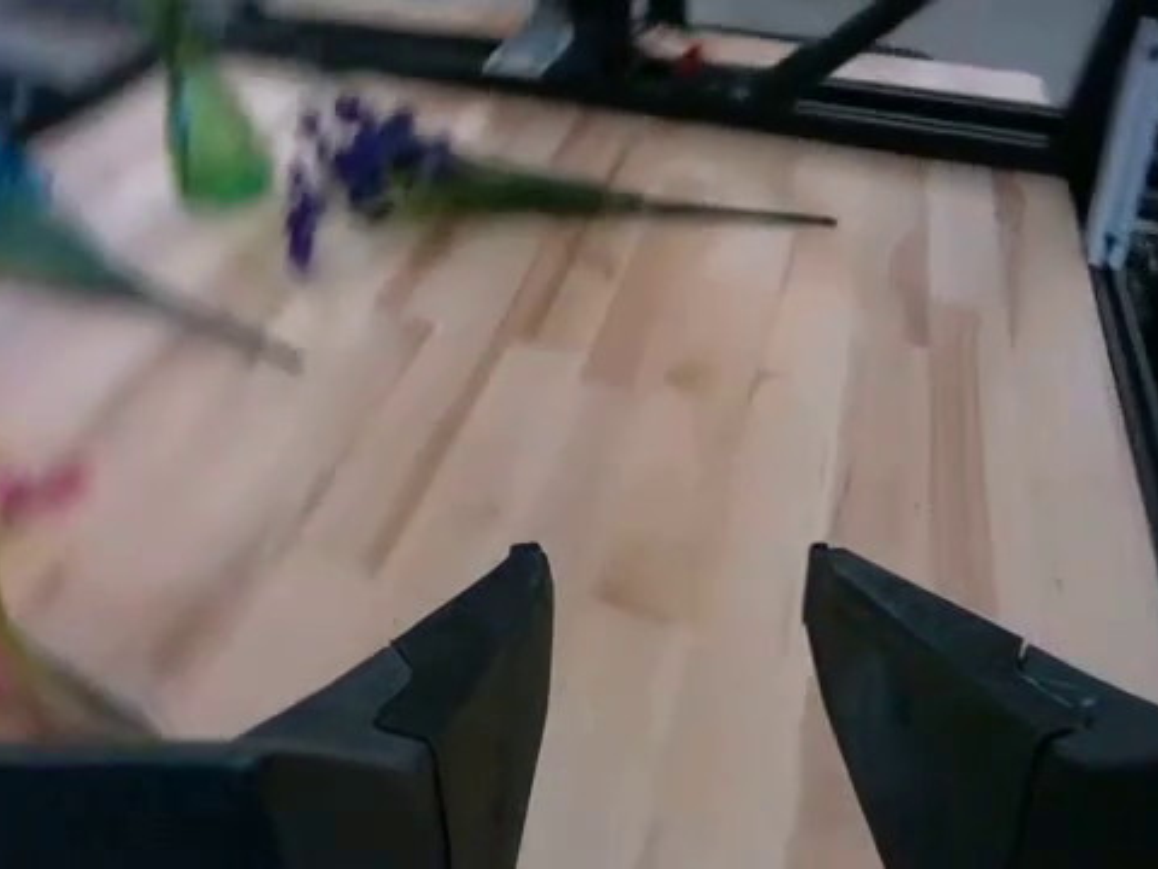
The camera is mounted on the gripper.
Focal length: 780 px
Operator: If the green vase slid sideways at a constant speed, which way, right or left, would get it out of the photo later?
A: left
B: right
Robot: B
Operator: Using clock directions with 12 straight ahead, is the green vase nearer 9 o'clock or 3 o'clock for someone in front of the camera facing it?
A: 3 o'clock
B: 9 o'clock
Robot: A
